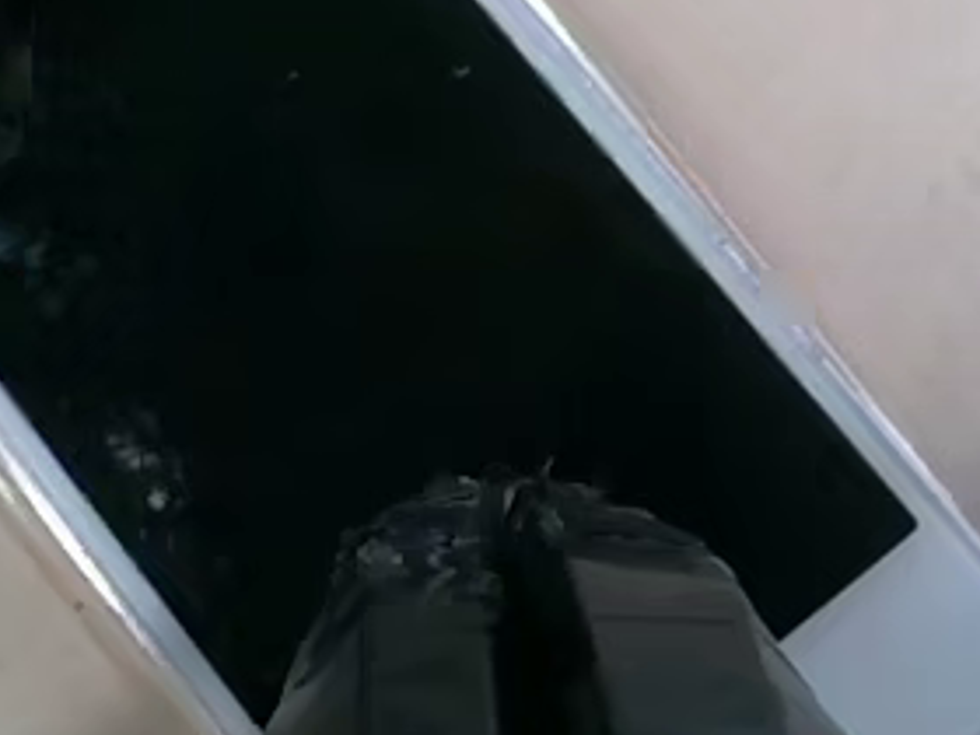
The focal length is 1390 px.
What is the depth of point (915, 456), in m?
0.12
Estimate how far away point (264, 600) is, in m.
0.10
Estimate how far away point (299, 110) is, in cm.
11.5
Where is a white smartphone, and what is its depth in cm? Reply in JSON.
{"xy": [264, 96], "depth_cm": 11.5}
